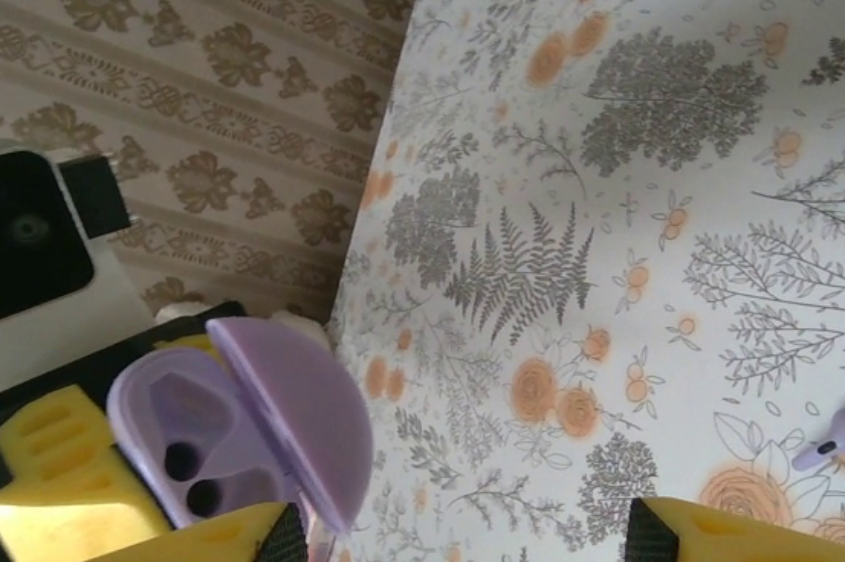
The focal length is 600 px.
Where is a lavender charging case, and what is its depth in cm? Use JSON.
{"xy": [274, 426], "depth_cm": 11.0}
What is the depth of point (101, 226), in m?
0.177
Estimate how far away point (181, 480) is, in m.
0.103
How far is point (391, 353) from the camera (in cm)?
53.3
